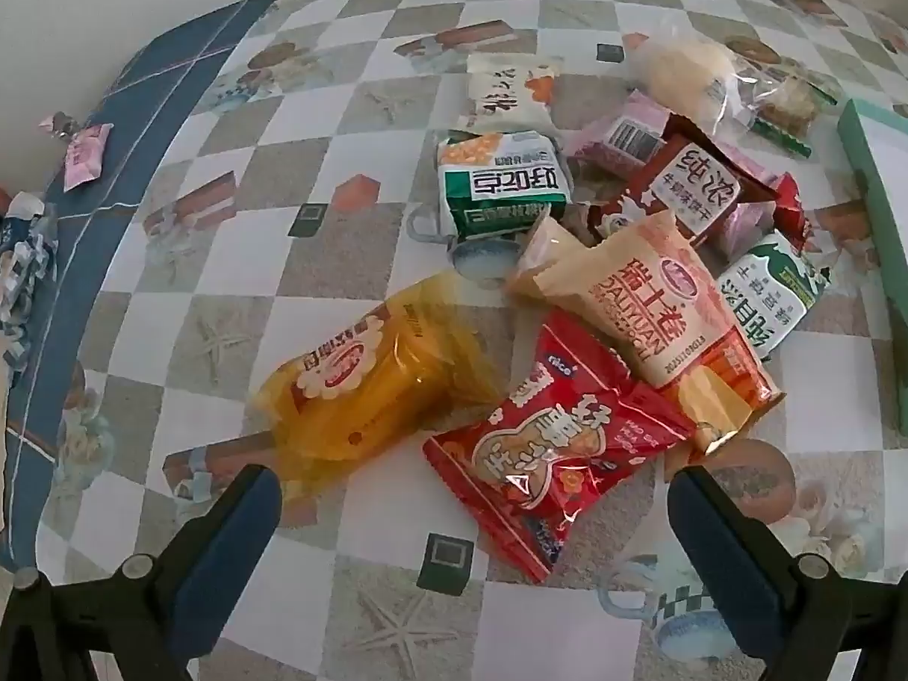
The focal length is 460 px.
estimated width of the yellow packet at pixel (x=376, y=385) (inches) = 1.9
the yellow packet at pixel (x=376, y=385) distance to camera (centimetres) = 16.3
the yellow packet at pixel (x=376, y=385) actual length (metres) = 0.093
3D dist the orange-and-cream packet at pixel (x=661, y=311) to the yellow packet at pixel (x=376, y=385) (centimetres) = 10.7
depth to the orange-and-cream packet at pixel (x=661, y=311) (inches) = 6.2
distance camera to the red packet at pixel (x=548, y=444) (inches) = 5.8
